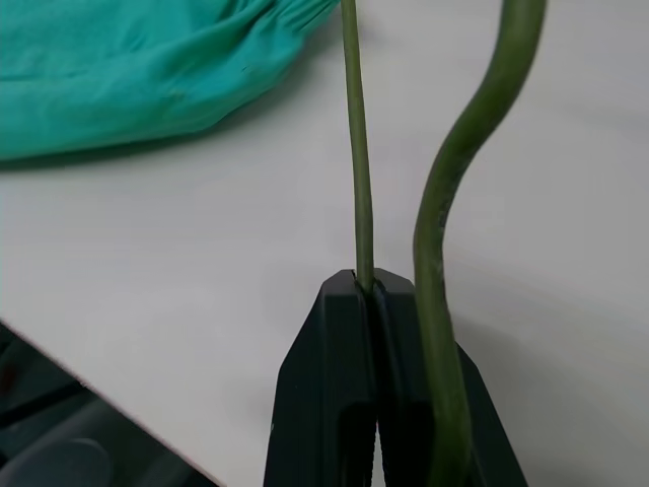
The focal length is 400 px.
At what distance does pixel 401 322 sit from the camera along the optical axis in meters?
0.067

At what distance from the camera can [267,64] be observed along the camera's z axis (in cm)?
17.8

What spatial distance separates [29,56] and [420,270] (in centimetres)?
23.0

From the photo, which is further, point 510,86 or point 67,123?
point 67,123

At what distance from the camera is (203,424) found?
137mm

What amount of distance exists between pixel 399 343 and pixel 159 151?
156 millimetres

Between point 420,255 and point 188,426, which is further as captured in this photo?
point 188,426

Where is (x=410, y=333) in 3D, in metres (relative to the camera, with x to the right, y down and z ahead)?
(0.015, 0.015, 0.066)

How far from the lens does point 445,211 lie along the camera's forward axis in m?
0.056

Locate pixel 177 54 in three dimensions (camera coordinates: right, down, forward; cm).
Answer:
(-6.1, -8.2, 17.2)

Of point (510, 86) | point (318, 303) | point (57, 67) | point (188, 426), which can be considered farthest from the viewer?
point (57, 67)

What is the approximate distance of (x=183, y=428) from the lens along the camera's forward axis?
13.7cm

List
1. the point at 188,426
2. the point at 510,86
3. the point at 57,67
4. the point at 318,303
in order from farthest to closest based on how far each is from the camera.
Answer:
the point at 57,67 → the point at 188,426 → the point at 318,303 → the point at 510,86

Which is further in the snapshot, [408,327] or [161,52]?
[161,52]

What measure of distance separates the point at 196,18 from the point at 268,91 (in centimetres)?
5.4

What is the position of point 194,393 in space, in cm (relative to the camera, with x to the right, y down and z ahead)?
(-4.5, 5.3, 14.1)

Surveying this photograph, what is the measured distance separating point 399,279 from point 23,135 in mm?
179

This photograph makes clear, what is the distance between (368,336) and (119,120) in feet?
0.508

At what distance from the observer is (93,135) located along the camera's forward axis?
17.2 centimetres

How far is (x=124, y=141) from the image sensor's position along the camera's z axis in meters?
0.177

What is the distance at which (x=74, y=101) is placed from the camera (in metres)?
0.168

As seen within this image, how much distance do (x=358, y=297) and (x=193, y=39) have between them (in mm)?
155

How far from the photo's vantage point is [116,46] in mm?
194
